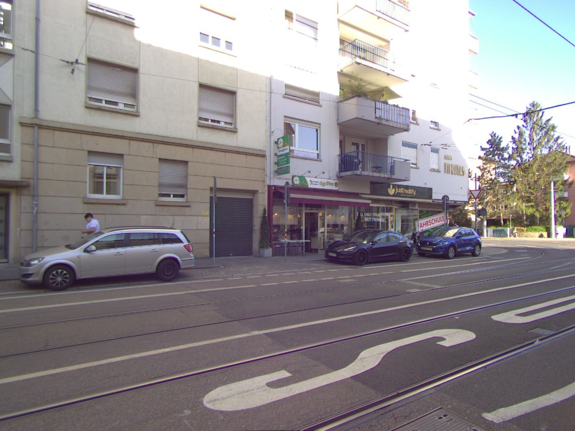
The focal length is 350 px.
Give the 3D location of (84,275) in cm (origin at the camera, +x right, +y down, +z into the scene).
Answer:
(-536, 152, 921)

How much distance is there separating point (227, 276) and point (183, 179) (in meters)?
5.56

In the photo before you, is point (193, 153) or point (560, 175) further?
point (560, 175)

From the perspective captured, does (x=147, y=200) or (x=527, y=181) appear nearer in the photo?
(x=147, y=200)

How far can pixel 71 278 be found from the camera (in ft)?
32.0

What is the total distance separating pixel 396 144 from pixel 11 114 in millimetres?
19062

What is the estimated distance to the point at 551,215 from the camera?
179 ft

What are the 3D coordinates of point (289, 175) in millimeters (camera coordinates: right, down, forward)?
(89, -1910, 17468)

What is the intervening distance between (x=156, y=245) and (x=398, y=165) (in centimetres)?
1450

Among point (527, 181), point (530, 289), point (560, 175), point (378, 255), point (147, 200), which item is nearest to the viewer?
point (530, 289)

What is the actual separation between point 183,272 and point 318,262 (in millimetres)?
5431

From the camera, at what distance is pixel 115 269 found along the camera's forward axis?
9.43 m

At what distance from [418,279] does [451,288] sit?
52.0 inches

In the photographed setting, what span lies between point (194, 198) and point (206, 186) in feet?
2.31

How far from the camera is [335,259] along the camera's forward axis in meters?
15.5

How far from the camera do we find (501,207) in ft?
186

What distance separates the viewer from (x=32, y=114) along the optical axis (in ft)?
37.7

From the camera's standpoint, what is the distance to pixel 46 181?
1177cm

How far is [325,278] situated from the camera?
9.74 m

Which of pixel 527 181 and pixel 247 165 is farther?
pixel 527 181

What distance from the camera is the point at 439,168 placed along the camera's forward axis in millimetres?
24728

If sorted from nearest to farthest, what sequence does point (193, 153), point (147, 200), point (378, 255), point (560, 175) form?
point (147, 200) → point (193, 153) → point (378, 255) → point (560, 175)

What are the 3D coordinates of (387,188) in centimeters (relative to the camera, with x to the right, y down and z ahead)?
(610, -156, 2166)
